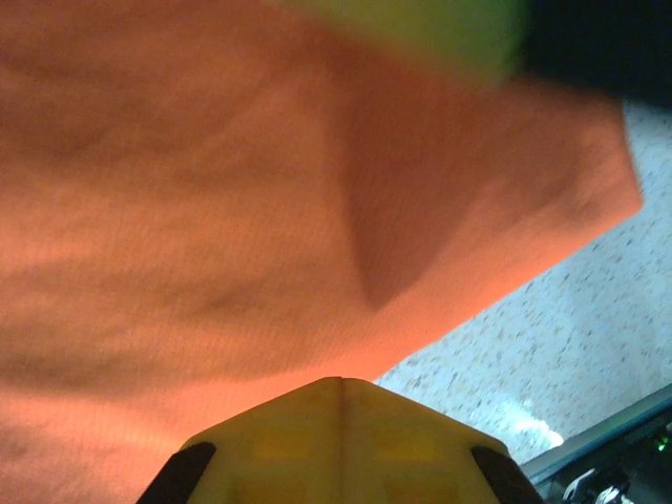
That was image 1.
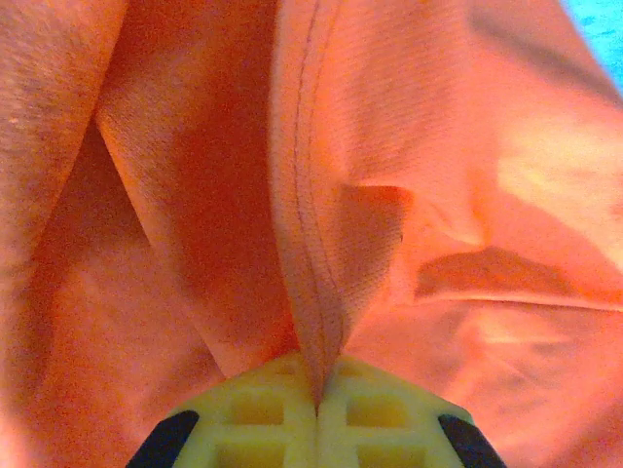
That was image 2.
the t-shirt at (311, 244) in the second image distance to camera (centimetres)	8.8
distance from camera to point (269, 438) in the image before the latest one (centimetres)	7.0
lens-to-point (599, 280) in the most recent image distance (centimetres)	18.6
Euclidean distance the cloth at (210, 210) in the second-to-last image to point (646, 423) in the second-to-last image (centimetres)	39.1
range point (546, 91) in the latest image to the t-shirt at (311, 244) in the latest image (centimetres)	12.6
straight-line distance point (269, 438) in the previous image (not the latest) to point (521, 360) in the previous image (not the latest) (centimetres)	18.6
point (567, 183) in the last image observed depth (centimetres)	16.8
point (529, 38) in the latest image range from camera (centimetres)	14.4
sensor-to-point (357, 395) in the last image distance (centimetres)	6.9
